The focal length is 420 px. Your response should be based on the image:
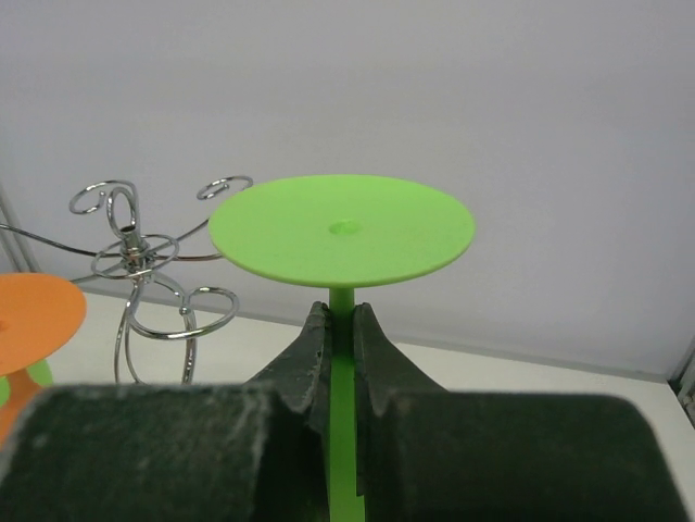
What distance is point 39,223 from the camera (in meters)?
0.796

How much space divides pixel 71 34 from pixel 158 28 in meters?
0.141

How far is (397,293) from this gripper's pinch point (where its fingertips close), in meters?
0.542

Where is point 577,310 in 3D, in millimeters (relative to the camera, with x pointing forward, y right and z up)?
(623, 339, -69)

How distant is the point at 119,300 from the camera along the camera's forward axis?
0.792 metres

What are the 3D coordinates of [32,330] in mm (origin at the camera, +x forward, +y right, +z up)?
(198, -150, -31)

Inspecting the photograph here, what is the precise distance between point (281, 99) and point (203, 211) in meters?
0.236

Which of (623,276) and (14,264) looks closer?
(623,276)

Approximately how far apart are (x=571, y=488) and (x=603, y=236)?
62.3 centimetres

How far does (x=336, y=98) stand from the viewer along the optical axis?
0.553 meters

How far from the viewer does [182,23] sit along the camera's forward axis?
55.0cm

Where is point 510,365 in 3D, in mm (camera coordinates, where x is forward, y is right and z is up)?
(642, 247, -155)

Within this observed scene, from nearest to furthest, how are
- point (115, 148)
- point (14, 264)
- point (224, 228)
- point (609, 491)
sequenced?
1. point (609, 491)
2. point (224, 228)
3. point (115, 148)
4. point (14, 264)

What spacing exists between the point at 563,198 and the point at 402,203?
0.498 metres

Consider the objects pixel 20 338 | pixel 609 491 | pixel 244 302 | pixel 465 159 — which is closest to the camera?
pixel 609 491

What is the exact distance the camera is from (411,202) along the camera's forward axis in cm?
13.1

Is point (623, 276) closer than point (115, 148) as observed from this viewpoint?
Yes

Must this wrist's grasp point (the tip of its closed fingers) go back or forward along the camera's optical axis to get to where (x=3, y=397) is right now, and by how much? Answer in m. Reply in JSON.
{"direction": "forward", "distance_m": 0.072}

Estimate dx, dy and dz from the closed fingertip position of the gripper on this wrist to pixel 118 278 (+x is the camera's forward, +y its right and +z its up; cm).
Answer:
(11.5, -14.4, 0.8)

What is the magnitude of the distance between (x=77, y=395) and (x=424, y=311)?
674mm

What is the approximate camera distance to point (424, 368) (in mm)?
640

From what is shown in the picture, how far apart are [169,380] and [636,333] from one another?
2.273 feet

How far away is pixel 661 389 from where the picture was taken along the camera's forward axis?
603mm

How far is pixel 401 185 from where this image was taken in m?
0.143

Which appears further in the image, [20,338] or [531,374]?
[531,374]

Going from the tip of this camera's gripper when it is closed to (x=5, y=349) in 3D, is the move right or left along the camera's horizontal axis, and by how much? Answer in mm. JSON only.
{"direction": "left", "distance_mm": 153}

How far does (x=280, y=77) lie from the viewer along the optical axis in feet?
1.823
